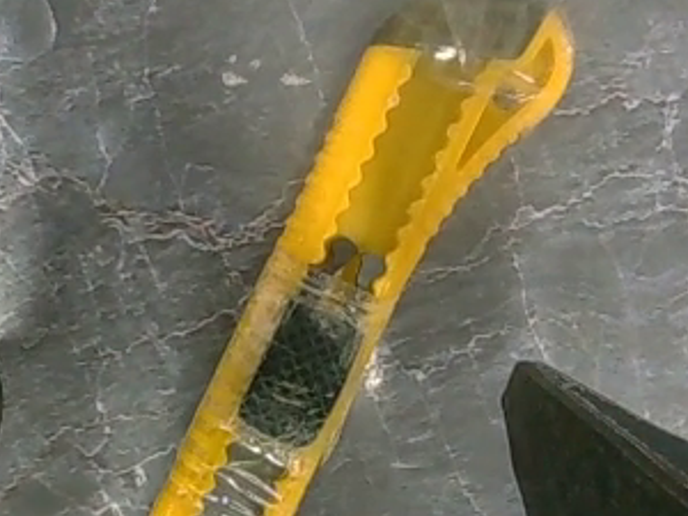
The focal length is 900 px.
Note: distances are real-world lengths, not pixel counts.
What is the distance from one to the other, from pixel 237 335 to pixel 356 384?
22 mm

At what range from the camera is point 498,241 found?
0.163 metres

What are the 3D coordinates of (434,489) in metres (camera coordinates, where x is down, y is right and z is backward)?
(0.042, 0.016, -0.165)

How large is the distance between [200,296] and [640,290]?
80mm

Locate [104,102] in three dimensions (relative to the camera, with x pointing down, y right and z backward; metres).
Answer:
(-0.027, -0.041, -0.152)

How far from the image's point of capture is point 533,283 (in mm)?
165

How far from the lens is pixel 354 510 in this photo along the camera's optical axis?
0.535 ft

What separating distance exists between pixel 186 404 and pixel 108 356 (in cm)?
1.6

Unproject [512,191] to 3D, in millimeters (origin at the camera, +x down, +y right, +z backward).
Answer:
(-12, 30, -163)

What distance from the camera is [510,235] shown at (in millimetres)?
164

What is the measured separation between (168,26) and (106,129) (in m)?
0.021

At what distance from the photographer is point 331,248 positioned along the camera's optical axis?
0.150 m

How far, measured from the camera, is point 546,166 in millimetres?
164

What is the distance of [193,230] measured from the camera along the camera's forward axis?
15.5 cm

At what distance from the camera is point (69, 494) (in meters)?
0.155

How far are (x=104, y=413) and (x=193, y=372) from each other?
1.7 centimetres

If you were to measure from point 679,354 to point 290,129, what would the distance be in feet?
0.270

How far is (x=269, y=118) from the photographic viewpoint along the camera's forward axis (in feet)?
0.512
